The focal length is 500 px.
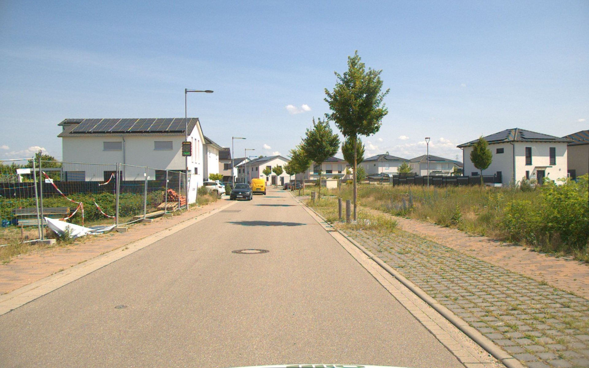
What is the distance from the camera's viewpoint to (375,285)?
298 inches

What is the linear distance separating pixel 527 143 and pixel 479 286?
6482 cm

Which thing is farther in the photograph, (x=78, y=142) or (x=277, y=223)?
(x=78, y=142)

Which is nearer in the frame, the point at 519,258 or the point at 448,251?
the point at 519,258

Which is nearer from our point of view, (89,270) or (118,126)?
(89,270)

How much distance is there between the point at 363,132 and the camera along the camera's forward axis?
18.3 m

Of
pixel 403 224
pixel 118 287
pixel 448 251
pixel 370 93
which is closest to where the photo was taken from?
pixel 118 287

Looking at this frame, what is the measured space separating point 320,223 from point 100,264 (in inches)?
418

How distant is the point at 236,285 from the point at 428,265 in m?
3.62

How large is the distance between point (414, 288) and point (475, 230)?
6907 millimetres

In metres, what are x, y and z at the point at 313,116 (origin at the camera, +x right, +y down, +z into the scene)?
(1.02, -4.31, 35.00)

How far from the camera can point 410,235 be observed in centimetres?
1373

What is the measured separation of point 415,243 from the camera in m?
11.9

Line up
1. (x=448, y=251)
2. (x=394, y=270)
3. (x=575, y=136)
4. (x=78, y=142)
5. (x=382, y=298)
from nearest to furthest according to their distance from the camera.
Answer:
(x=382, y=298) → (x=394, y=270) → (x=448, y=251) → (x=78, y=142) → (x=575, y=136)

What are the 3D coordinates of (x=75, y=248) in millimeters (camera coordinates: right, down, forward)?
(-5063, 1449, 11187)

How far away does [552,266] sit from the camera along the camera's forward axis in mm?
8414

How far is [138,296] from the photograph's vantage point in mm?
6638

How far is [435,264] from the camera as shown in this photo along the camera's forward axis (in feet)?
29.7

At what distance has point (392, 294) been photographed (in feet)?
22.8

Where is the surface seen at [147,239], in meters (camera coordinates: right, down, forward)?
(-4.05, 1.49, 13.19)

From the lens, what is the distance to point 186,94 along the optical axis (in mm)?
27779

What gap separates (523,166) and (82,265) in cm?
6549

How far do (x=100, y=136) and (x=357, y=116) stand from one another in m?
32.6
